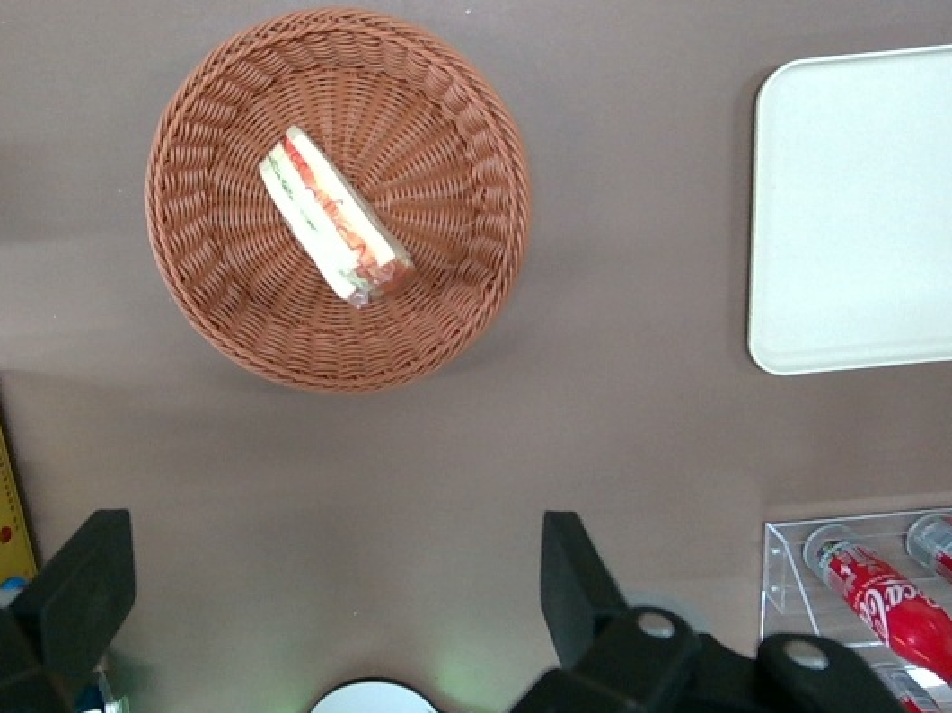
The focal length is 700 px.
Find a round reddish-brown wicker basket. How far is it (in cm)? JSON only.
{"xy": [202, 272], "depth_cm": 56.4}
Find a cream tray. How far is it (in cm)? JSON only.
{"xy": [866, 209], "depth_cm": 58.2}
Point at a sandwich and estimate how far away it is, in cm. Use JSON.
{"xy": [333, 218], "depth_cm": 48.9}
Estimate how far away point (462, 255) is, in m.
0.577
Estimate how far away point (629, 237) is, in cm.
59.0
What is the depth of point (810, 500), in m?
0.654
